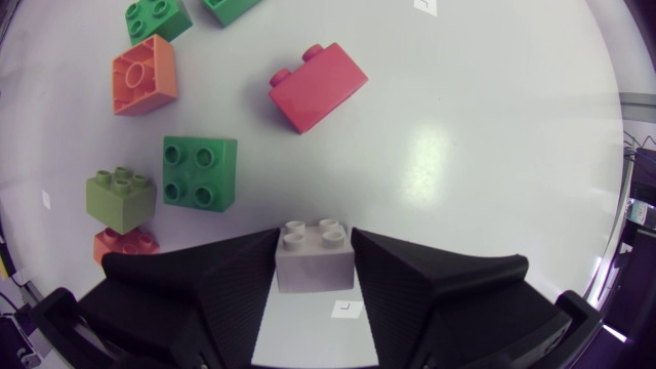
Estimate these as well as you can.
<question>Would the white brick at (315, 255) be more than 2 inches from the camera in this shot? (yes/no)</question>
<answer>yes</answer>
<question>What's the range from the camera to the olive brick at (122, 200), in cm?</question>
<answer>7.8 centimetres</answer>
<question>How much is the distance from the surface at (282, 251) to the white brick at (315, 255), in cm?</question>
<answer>1.4 centimetres</answer>
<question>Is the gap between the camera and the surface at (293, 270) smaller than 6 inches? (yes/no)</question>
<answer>yes</answer>
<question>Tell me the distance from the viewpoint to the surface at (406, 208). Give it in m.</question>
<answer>0.119 metres</answer>
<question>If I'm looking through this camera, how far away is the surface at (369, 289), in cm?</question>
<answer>7.6 centimetres</answer>
